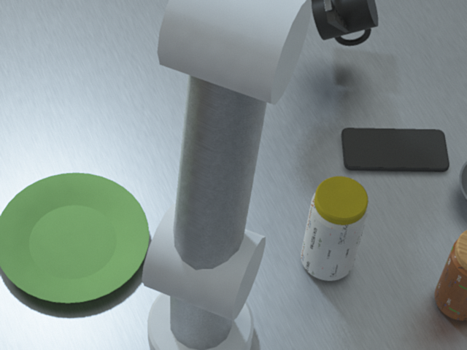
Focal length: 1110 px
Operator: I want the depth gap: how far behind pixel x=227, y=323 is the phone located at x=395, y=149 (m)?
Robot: 0.25
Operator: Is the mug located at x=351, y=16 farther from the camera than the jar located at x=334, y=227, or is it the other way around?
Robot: mug
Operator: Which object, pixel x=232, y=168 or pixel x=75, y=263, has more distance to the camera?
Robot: pixel x=75, y=263
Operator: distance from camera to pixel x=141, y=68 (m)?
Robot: 1.65
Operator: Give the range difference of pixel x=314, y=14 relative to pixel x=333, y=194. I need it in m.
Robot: 0.23
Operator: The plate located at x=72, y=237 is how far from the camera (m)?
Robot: 1.47
